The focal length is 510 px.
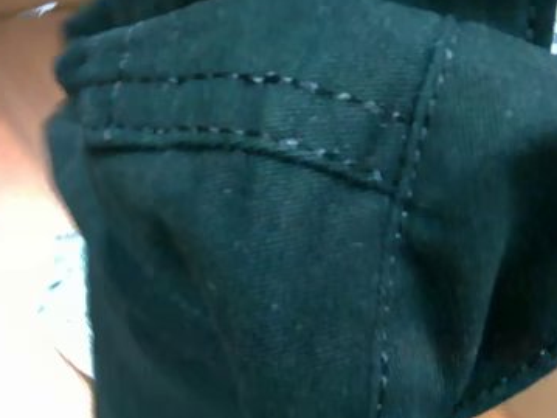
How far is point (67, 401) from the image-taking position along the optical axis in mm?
408

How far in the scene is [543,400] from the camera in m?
0.469

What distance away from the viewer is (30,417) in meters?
0.397

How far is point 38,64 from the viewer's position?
1.808ft

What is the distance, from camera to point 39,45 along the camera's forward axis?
0.562 meters

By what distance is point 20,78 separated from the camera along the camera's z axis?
1.762ft

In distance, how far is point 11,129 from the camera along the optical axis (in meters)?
0.506
